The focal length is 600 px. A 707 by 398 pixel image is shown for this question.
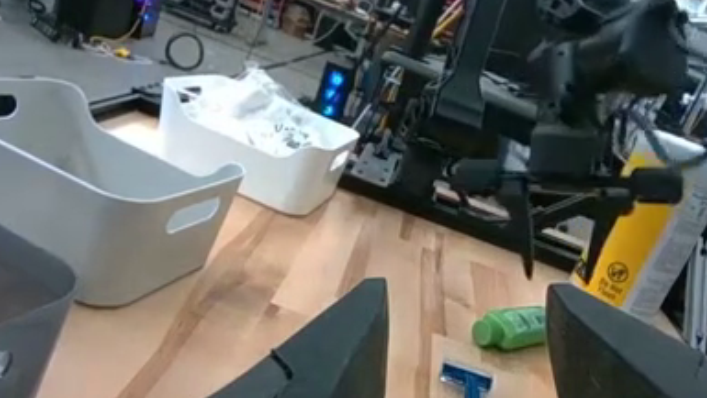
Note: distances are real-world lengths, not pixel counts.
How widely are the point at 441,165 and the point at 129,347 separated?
490 mm

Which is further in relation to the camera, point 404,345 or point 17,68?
point 17,68

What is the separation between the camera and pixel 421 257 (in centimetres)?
65.5

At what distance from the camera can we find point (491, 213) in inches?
31.67

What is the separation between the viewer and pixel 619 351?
0.074 m

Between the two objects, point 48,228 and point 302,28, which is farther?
point 302,28

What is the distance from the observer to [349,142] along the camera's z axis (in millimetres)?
688

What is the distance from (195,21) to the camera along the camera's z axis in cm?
425.2

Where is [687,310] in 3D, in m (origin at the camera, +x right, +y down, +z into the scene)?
(0.406, 0.137, 0.682)

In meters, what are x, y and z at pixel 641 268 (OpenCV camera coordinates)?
(0.324, 0.079, 0.637)

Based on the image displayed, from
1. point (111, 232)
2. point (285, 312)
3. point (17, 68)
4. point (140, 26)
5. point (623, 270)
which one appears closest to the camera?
point (111, 232)

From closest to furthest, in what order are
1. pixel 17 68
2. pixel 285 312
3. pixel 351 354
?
1. pixel 351 354
2. pixel 285 312
3. pixel 17 68

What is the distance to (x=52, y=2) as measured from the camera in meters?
3.702

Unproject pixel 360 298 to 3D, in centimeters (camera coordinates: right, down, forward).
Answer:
(0.1, 1.6, 9.7)

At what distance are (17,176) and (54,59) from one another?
132.06 inches

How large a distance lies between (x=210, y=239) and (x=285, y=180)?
0.526 ft

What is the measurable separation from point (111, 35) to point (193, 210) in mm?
3719

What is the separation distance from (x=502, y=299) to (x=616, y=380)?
0.563m

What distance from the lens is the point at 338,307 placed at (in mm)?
93

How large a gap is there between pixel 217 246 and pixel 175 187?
6.3 centimetres

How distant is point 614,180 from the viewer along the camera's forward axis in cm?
47.5

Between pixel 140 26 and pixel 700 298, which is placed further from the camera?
pixel 140 26

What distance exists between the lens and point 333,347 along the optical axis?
77 millimetres
